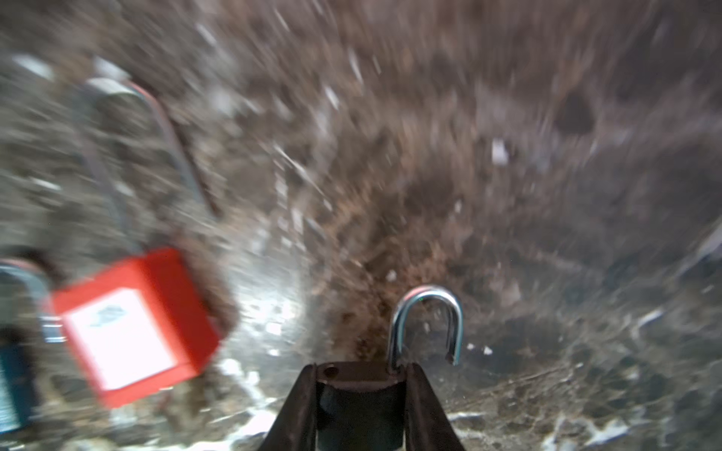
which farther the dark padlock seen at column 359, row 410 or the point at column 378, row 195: point at column 378, row 195
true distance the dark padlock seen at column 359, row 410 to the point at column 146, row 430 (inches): 4.6
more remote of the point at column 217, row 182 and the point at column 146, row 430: point at column 146, row 430
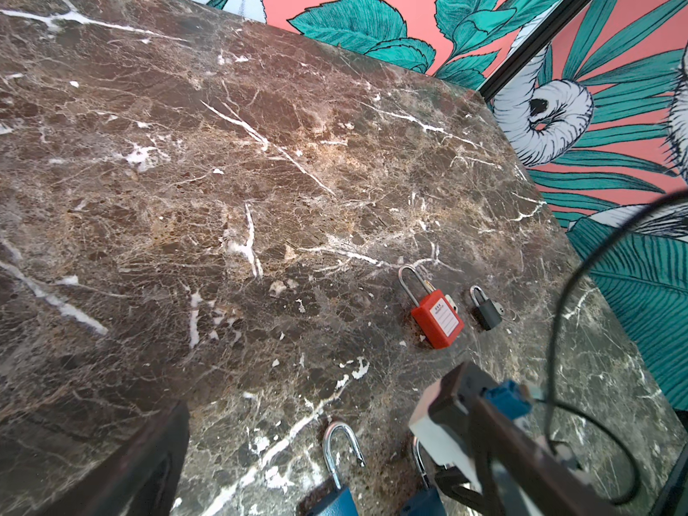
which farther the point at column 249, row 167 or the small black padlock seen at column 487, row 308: small black padlock seen at column 487, row 308
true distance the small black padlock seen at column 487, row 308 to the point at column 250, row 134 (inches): 13.4
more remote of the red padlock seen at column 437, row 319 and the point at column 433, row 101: point at column 433, row 101
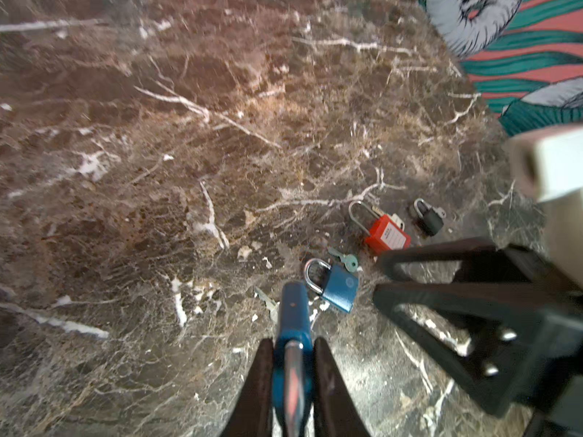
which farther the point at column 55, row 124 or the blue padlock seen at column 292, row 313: point at column 55, row 124
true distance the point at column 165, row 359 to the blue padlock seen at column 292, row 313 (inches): 6.7
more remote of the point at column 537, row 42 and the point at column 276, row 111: point at column 537, row 42
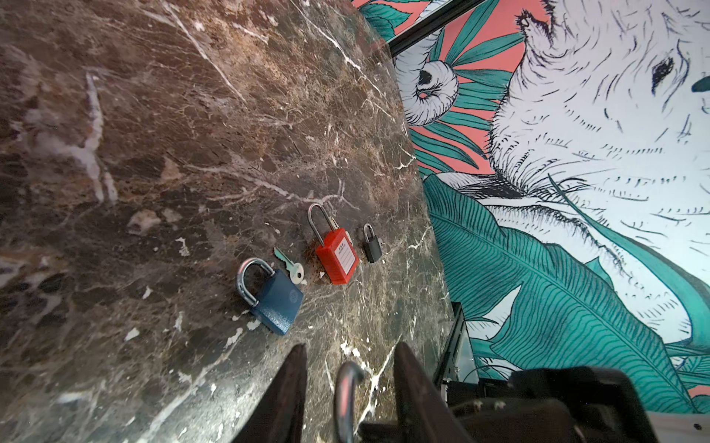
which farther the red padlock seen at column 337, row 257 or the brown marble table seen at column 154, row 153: red padlock
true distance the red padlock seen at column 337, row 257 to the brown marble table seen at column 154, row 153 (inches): 6.8
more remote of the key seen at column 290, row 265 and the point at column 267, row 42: point at column 267, row 42
